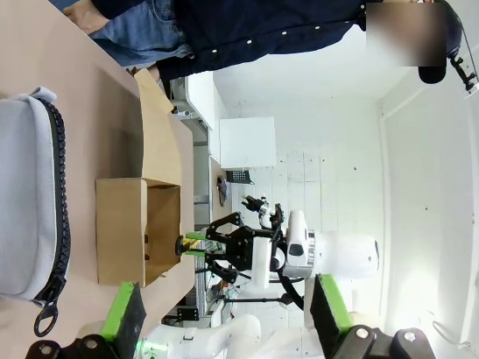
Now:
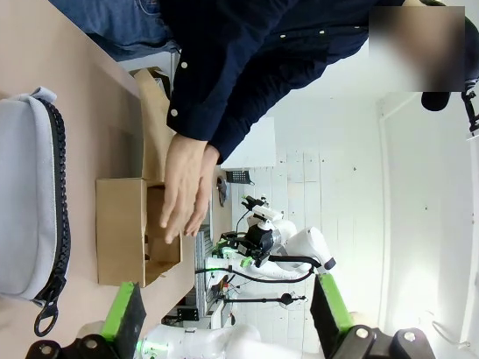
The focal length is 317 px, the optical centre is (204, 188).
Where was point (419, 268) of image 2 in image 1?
[419, 268]
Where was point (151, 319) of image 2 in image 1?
[151, 319]
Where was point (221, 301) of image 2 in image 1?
[221, 301]
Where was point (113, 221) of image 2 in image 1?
[113, 221]
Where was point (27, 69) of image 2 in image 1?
[27, 69]
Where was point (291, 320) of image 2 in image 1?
[291, 320]
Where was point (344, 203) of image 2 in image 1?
[344, 203]
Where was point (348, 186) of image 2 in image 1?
[348, 186]
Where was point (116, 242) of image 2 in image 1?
[116, 242]
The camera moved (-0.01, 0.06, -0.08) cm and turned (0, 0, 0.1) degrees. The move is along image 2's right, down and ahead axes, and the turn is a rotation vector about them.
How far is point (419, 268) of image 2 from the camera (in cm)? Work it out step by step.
Same point in image 1: (419, 268)
Lens distortion: too large to triangulate
Estimated depth ≈ 234.7 cm
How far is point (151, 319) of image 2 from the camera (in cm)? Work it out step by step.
Same point in image 1: (151, 319)
Lens distortion: too large to triangulate
Estimated depth ≈ 72.5 cm
